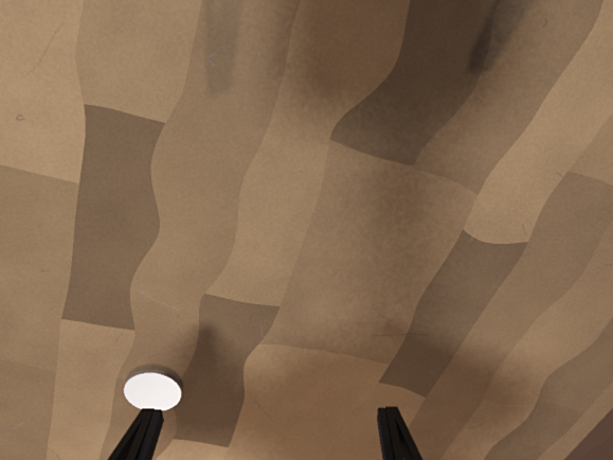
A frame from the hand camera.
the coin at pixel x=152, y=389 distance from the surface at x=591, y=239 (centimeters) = 16.1
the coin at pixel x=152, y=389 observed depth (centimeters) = 18.4
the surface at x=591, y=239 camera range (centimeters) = 16.0
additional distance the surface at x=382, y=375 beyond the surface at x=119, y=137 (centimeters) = 5.4
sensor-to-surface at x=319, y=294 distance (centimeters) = 16.7
